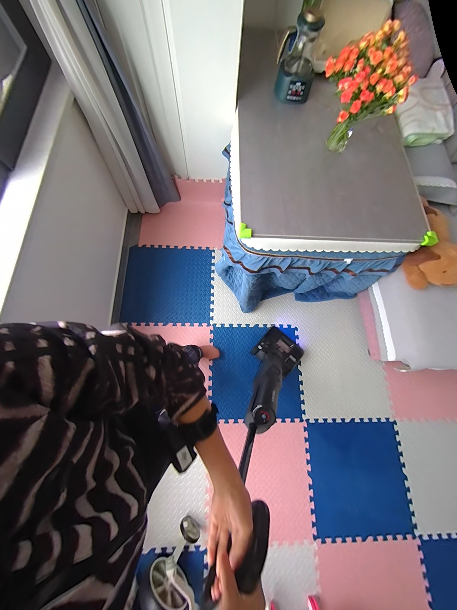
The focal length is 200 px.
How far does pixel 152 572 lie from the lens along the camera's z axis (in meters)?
0.906

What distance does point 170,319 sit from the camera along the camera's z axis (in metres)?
1.303

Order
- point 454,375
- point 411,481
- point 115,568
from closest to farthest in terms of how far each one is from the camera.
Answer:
point 115,568
point 411,481
point 454,375

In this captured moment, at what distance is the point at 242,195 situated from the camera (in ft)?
2.859

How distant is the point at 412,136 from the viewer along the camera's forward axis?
100.6cm

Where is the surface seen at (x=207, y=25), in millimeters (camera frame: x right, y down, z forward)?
(-84, -1103, 794)

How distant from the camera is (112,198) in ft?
4.178

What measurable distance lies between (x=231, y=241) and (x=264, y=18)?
1.209 metres

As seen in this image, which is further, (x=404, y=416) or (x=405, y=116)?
(x=404, y=416)

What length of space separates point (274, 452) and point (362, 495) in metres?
0.512

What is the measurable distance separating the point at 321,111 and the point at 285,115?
17.4 centimetres

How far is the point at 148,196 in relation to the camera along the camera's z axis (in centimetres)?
138.3

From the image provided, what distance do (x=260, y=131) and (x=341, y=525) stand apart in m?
2.061

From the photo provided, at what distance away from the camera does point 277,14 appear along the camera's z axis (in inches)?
41.77

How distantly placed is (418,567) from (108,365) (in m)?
1.854

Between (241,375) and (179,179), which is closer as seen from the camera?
(241,375)

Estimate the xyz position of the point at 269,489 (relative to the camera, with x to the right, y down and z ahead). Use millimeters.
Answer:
(227, 1020, 1114)

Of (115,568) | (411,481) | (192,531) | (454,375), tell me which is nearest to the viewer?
(115,568)

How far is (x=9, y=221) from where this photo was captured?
73.9cm

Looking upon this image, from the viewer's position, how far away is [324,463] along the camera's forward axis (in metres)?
1.146

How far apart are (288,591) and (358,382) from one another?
110.5 cm

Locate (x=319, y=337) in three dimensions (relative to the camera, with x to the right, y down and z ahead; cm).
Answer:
(61.0, 21.9, 134.8)
